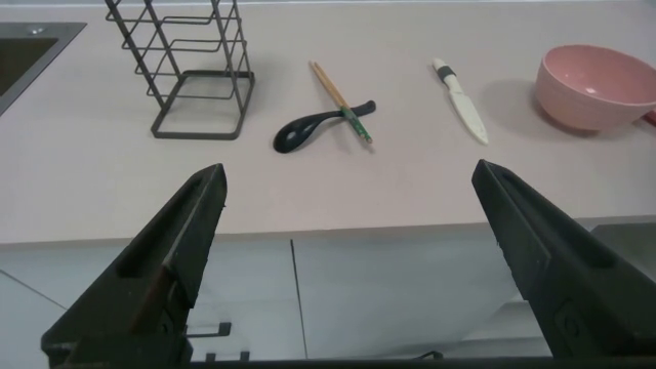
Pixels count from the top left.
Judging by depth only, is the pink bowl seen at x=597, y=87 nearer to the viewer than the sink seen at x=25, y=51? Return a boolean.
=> true
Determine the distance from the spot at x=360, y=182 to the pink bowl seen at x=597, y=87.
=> 404 mm
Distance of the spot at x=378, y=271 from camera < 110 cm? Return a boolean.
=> true
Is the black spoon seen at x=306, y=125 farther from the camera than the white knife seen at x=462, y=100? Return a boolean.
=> false
